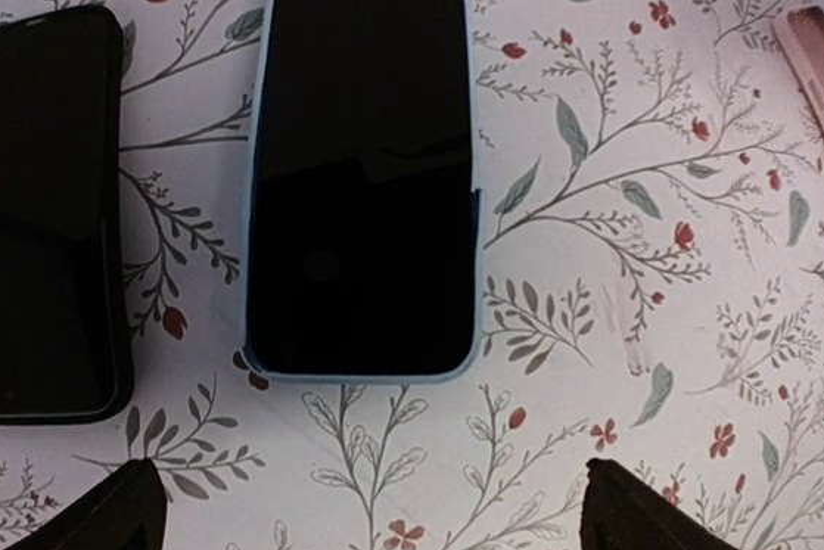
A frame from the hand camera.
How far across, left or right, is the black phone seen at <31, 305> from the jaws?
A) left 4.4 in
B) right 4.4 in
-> A
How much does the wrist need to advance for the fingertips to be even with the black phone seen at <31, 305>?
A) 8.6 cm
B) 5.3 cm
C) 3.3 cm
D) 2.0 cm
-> B
